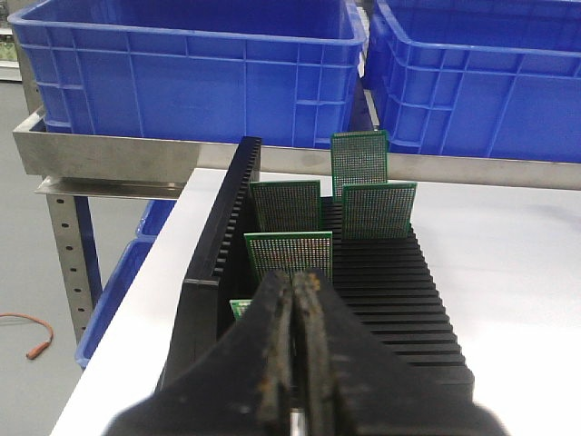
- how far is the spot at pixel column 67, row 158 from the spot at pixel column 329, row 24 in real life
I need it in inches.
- 19.4 inches
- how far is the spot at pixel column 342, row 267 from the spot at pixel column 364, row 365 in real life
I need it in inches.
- 12.2 inches
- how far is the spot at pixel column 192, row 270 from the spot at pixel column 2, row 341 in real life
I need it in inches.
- 49.6 inches
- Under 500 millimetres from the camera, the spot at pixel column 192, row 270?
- Yes
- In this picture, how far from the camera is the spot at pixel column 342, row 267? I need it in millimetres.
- 379 millimetres
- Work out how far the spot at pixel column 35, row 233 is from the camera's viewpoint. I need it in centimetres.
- 169.6 centimetres
